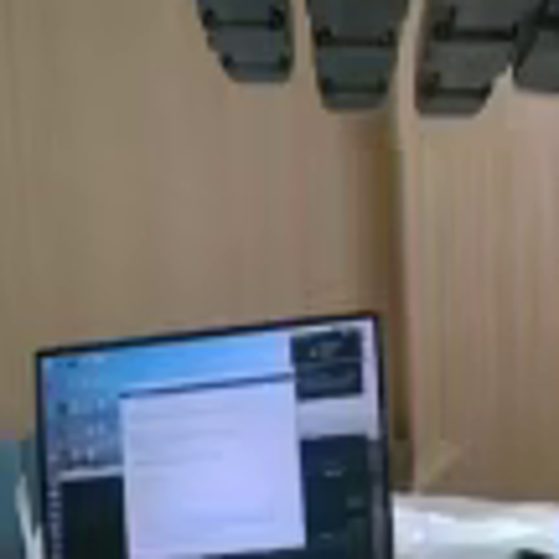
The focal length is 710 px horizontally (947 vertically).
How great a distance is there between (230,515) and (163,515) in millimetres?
105

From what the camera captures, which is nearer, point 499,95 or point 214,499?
point 214,499

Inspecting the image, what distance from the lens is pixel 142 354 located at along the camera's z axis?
1115mm

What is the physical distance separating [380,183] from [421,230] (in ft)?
1.02

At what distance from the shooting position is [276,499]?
3.500ft

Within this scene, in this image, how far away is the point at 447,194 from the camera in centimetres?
262.6

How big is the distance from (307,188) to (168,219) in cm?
55.6

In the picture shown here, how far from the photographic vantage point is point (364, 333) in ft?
3.55

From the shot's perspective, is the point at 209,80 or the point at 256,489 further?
the point at 209,80

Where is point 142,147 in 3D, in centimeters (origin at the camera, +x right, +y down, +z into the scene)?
(-52.9, -37.7, 284.5)

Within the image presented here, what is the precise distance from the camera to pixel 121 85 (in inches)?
112.01

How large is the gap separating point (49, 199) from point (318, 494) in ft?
6.79

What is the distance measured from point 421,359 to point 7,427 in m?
1.64

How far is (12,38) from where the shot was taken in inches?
111.83

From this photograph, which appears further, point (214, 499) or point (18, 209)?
point (18, 209)

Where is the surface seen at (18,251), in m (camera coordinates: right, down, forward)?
(-1.014, -0.077, 2.834)

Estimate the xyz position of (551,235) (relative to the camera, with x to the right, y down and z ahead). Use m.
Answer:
(1.017, -0.122, 2.639)

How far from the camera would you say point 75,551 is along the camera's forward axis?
108.9 cm

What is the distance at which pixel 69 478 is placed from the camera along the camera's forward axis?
1103 millimetres

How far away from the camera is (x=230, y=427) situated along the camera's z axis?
1.09 meters

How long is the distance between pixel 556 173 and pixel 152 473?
2046 millimetres
